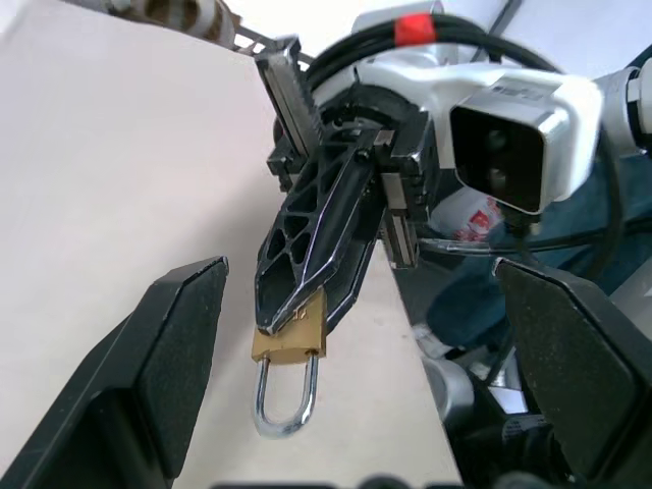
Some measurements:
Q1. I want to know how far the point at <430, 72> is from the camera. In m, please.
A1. 0.151 m.

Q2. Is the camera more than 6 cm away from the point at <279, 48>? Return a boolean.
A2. True

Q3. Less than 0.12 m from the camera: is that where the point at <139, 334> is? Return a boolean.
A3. True

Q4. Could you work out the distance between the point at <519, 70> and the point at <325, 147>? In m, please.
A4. 0.072 m.

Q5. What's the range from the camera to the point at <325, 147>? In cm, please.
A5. 14.9 cm.

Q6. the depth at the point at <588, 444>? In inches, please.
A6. 2.7 in.

